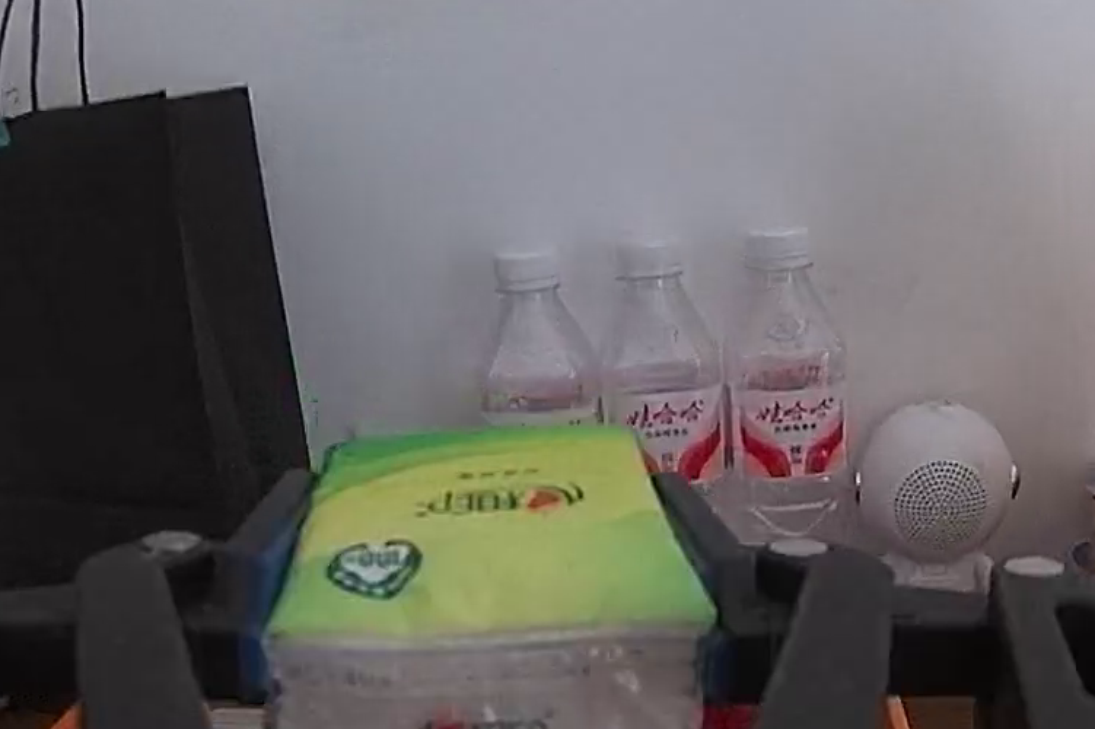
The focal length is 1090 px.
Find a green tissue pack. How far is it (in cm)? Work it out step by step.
Location: (493, 588)
Edge pixels: (281, 592), (703, 589)
Size in pixels = √((703 - 281)² + (592 - 589)²) = 422 px
Actual size ≈ 4.3 cm
Distance = focal length × actual size / size in pixels = 1090 × 4.3 / 422 = 11.1 cm
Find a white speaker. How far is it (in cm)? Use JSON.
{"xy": [938, 476], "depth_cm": 49.0}
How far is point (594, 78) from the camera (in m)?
0.56
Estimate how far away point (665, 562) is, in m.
0.11
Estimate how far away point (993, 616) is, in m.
0.08
